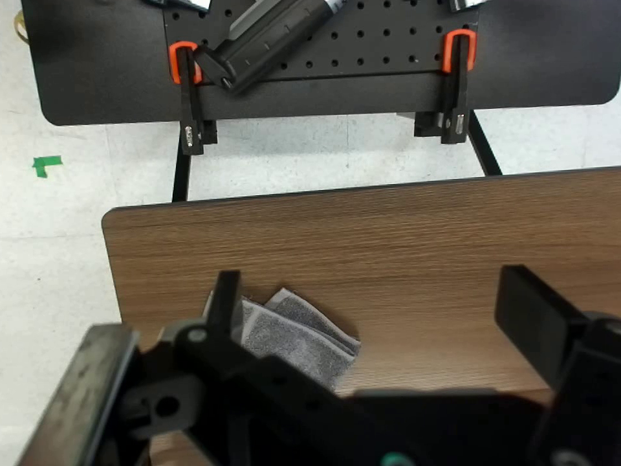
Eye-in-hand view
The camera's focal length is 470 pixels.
Q: How far is the point at column 468, row 146 from where the picture was taken in meters? Tell me briefly.
A: Somewhere near 1.22 m.
Q: distance from camera to the point at column 446, row 299 in meters? Tell me briefly.
A: 0.58 m or so.
Q: depth from camera for the point at column 352, row 175
Use meters. Tell me briefly.
A: Around 1.23 m.
Q: what is the distance from camera to the point at column 345, row 180 minus the distance to the point at column 70, row 408
Use meters. Tell me briefly.
A: 1.15 m more distance.
Q: Checking: how far is the point at column 345, row 180 from the point at column 352, row 175 in meters? Tell me briefly.
A: Approximately 0.02 m.
Q: Is distance camera to the point at column 15, row 428 smaller than 2 m?
A: Yes.
